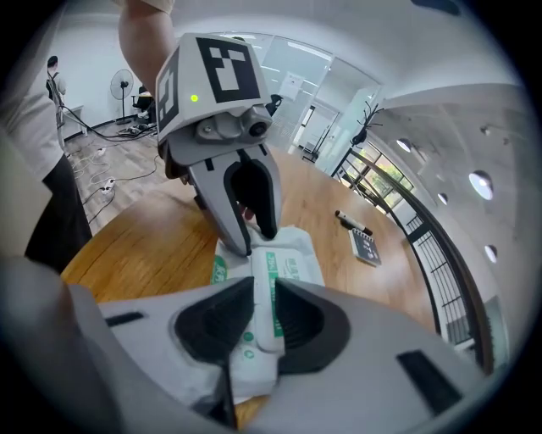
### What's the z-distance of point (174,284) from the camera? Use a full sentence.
Seen from the camera, point (174,284) lies at a depth of 117 mm.

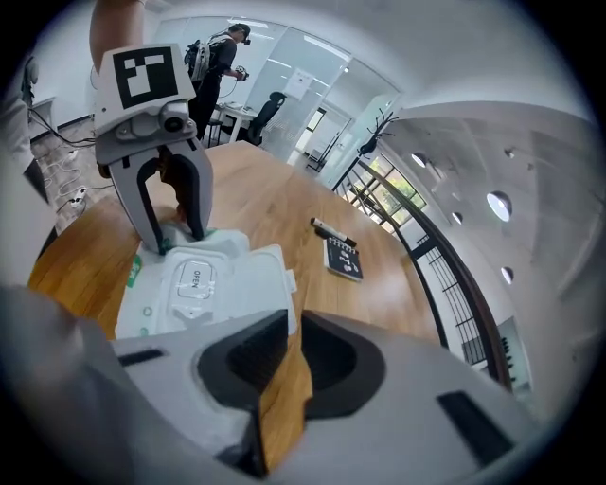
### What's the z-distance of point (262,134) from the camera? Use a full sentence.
Seen from the camera, point (262,134) lies at a depth of 2097 mm.

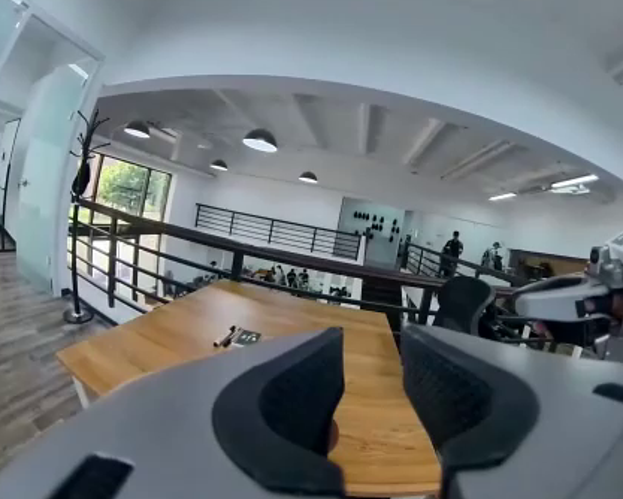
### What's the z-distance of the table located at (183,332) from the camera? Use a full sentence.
Seen from the camera, the table located at (183,332) lies at a depth of 803 mm.

